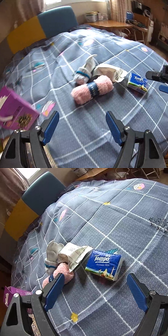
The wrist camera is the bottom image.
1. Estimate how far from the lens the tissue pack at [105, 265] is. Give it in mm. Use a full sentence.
Judging by eye, the tissue pack at [105, 265] is 179 millimeters from the camera.
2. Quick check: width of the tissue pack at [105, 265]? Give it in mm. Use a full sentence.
A gripper closing on the tissue pack at [105, 265] needs an opening of about 53 millimeters.
